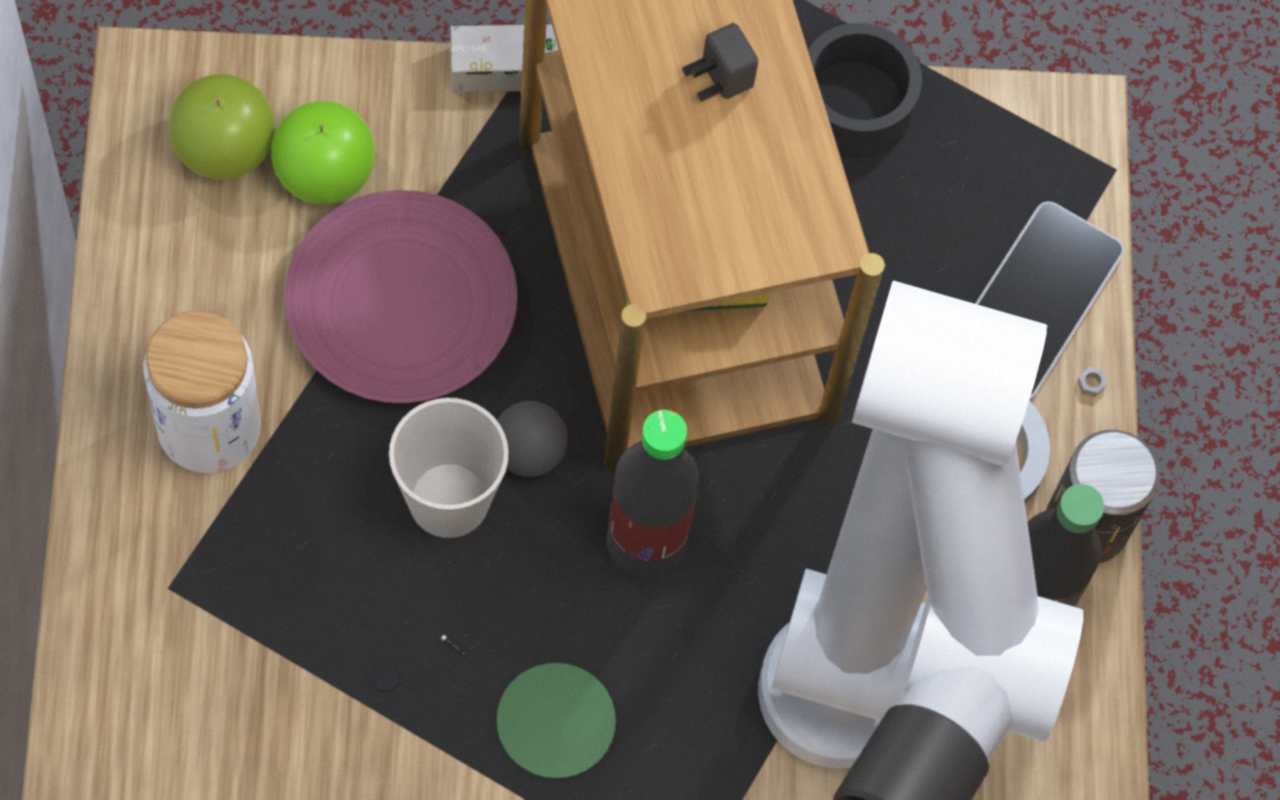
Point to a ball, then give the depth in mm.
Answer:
(533, 438), 2460 mm

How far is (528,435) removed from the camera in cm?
246.0

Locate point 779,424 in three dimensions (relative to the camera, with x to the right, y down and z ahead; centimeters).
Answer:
(10.7, 1.9, 252.9)

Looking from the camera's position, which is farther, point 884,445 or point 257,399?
point 257,399

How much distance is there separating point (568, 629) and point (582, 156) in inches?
13.84

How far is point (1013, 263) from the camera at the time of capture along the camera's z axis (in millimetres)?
2585

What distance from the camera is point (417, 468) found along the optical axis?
2.482 metres

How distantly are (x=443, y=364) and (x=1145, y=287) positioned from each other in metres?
1.068

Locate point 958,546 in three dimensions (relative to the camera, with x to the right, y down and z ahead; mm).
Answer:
(196, 90, 2040)

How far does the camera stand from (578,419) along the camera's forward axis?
252.6 centimetres

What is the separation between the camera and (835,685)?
231.6cm

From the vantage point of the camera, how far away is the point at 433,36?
3.422m

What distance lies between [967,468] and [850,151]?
0.653m

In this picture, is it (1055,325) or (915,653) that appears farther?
(1055,325)

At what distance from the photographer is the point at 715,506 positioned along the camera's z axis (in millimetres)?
2506

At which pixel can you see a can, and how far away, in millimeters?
(1115,481), 2400 millimeters

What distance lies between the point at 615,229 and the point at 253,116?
0.393 meters

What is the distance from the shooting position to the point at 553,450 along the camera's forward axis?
2468 millimetres

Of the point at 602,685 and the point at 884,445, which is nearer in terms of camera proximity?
the point at 884,445
